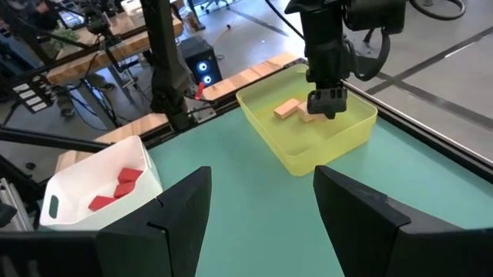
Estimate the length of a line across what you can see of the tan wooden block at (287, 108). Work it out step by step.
Physical size: about 6.3 cm
Edges: (276, 116), (298, 101)
Apparent size = sqrt((298 - 276)^2 + (116 - 101)^2) = 27 px
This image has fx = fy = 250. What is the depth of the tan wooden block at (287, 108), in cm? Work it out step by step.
Depth = focal length * physical size / apparent size = 250 * 6.3 / 27 = 58.3 cm
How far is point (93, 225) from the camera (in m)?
0.448
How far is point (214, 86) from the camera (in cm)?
77.3
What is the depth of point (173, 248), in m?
0.062
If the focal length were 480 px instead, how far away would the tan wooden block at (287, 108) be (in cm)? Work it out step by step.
Depth = focal length * physical size / apparent size = 480 * 6.3 / 27 = 112.0 cm
